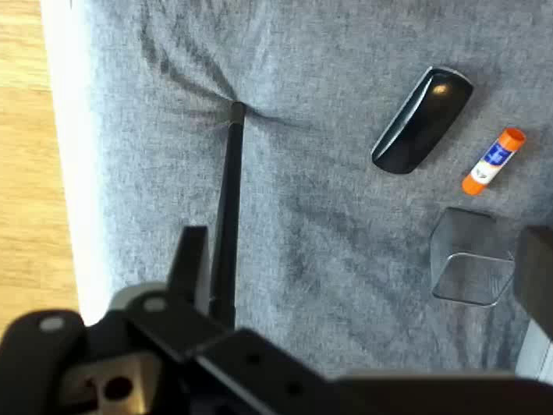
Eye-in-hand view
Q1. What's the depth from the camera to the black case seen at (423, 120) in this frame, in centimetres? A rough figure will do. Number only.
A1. 72

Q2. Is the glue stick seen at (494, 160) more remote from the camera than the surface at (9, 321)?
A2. nope

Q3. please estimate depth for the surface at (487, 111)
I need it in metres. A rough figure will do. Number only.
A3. 0.74

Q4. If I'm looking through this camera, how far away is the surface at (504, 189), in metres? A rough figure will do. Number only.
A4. 0.81

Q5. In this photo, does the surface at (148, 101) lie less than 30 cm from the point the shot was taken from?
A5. nope

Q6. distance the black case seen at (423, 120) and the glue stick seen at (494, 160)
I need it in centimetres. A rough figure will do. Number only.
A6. 11

